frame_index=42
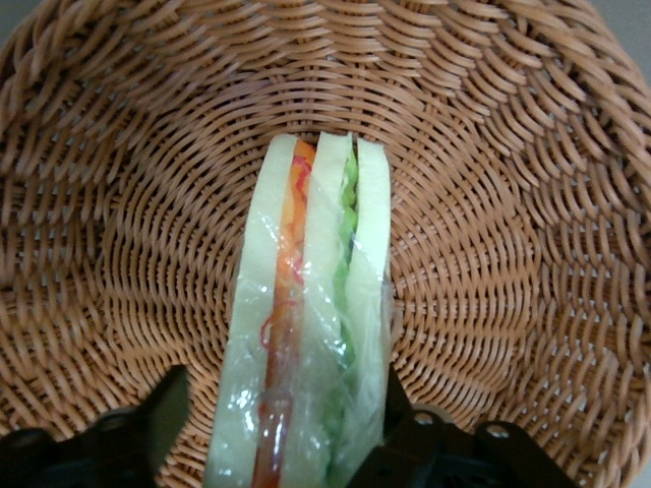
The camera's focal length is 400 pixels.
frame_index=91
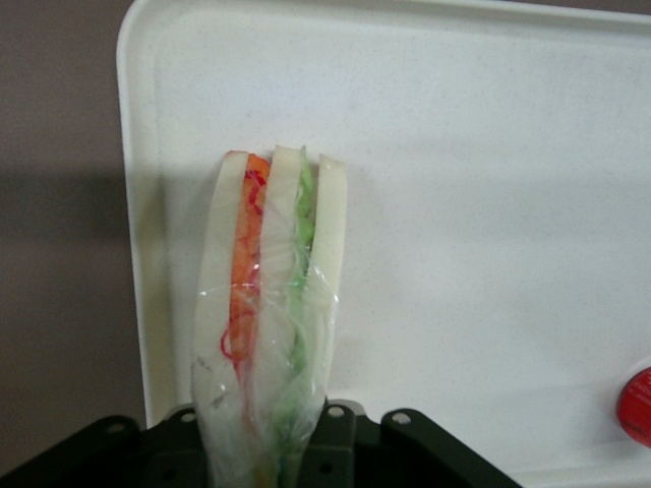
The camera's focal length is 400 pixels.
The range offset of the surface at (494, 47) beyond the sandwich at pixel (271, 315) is 5.5 centimeters.
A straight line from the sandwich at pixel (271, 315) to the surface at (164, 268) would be 8.0 centimeters long.
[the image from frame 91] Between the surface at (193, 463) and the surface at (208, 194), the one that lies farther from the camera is the surface at (208, 194).
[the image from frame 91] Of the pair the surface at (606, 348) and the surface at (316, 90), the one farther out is the surface at (606, 348).
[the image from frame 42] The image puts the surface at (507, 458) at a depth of 9.5 centimeters.
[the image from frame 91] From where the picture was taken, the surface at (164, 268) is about 17.9 centimeters away.
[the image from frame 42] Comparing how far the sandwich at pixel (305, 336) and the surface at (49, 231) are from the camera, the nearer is the sandwich at pixel (305, 336).
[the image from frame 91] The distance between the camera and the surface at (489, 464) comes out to 9.5 centimeters.
